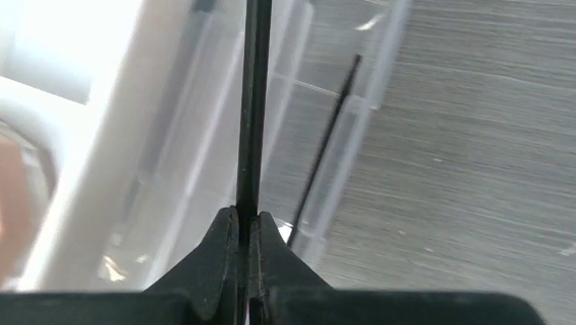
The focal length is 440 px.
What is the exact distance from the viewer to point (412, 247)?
32.0cm

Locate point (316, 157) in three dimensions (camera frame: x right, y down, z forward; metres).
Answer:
(0.021, -0.004, 0.335)

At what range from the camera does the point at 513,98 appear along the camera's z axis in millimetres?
318

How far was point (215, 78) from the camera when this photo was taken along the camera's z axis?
8.16 inches

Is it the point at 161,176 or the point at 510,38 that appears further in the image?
the point at 510,38

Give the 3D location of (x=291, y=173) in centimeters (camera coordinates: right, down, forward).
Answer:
(0.2, 0.9, 33.7)

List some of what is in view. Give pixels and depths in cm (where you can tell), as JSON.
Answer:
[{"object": "thin black pencil", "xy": [256, 71], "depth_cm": 12.0}, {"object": "clear drawer", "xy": [379, 30]}]

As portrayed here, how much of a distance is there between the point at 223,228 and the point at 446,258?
0.782 ft

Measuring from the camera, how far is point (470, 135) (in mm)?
321

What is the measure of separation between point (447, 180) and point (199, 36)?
0.675ft

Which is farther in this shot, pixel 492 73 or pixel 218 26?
pixel 492 73

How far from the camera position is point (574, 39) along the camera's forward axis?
31.6 centimetres

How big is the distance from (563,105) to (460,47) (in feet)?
0.257

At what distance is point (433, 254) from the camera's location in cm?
31.8

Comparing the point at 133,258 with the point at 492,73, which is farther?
the point at 492,73

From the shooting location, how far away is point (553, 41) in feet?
1.042

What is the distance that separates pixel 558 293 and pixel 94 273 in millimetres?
297

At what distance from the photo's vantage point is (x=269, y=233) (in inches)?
4.63
